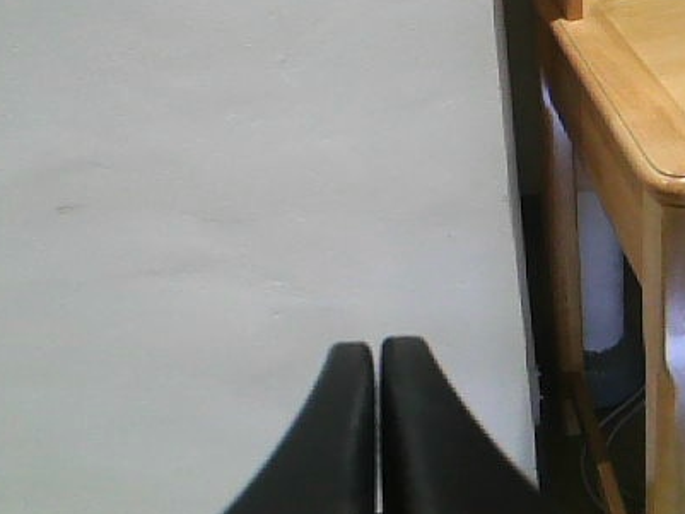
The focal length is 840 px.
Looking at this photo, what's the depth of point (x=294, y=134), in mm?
822 millimeters
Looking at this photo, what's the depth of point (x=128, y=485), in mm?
1109 millimeters
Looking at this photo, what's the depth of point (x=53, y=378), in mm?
1007 millimeters
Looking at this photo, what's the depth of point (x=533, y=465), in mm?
1083 millimeters
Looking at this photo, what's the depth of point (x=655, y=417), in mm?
677 millimeters
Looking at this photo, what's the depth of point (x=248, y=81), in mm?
791 millimeters
